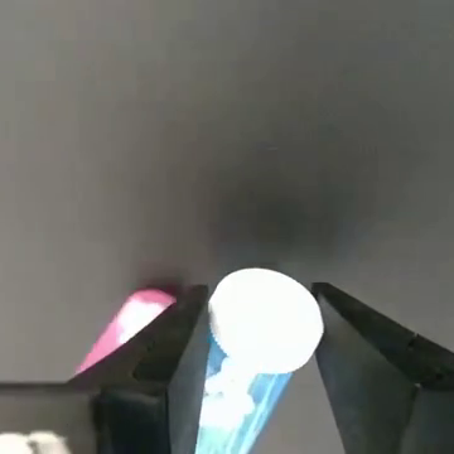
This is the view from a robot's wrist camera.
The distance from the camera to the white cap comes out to 3.7in.
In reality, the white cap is 1.0in wide.
